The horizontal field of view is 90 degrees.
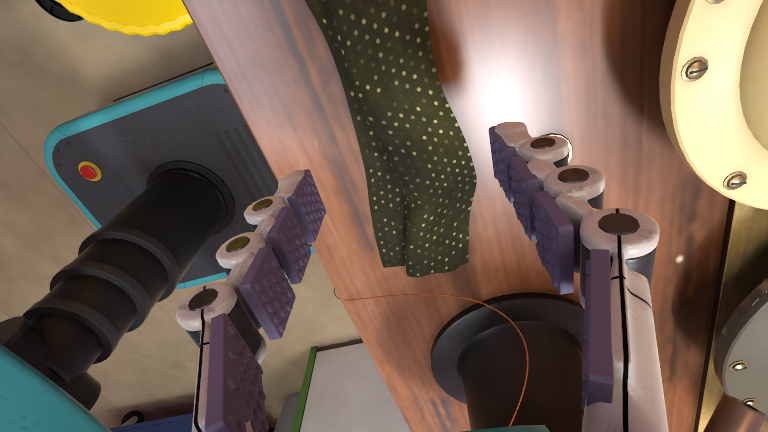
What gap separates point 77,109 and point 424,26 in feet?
3.943

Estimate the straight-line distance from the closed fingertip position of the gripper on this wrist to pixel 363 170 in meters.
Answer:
0.088

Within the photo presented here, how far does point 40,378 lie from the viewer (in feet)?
1.357

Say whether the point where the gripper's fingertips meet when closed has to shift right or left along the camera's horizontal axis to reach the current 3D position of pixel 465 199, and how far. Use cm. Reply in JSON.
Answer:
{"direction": "right", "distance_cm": 4.3}

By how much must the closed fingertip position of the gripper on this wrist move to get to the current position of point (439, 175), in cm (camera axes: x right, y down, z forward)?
(2.4, -1.3, 6.9)

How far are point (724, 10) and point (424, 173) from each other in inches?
5.38

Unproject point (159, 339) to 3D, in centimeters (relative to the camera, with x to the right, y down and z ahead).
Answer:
(-87.8, 48.3, 150.8)

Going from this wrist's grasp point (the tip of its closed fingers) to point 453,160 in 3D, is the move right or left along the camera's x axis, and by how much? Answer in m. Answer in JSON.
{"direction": "right", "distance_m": 0.032}

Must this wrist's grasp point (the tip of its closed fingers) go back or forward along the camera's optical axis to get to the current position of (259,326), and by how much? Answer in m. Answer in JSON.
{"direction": "back", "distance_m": 0.032}

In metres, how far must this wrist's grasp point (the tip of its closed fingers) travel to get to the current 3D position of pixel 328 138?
0.090

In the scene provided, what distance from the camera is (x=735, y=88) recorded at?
0.154 metres

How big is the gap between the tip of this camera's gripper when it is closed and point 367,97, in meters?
0.071

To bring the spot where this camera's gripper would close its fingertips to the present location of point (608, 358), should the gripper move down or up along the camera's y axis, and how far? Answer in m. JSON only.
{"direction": "down", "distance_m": 0.033}

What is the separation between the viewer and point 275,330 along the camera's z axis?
0.365ft

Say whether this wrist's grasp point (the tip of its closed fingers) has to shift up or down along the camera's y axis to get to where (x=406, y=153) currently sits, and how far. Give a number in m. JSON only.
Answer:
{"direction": "up", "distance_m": 0.024}

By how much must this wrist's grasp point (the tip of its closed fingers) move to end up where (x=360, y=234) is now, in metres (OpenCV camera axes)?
(-0.023, 0.023, 0.109)

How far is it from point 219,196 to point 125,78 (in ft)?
1.442

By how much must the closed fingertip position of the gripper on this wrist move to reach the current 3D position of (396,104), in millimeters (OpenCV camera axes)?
(-1, -48, 52)

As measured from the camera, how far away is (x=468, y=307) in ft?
0.948

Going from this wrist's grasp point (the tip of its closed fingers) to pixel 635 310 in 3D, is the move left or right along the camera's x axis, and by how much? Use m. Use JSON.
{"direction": "right", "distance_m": 0.040}
